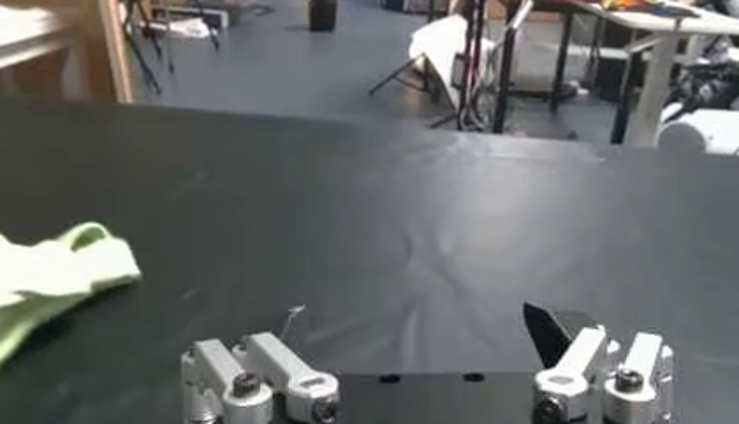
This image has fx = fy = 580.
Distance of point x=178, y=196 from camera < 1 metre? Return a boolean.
true
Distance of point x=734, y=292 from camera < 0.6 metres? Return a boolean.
true
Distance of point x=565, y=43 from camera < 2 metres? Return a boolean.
false
